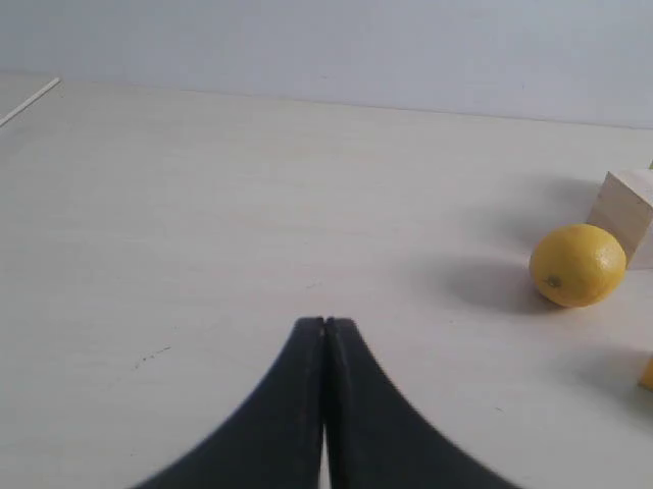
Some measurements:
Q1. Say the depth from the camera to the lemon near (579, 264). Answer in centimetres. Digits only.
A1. 34.8

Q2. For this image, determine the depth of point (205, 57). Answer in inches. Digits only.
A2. 25.5

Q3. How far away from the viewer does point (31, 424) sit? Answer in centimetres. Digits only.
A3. 28.1

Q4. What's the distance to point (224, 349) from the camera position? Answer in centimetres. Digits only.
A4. 33.1

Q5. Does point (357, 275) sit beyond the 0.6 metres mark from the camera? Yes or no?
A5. no

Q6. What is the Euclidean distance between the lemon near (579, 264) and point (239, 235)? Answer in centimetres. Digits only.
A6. 26.2

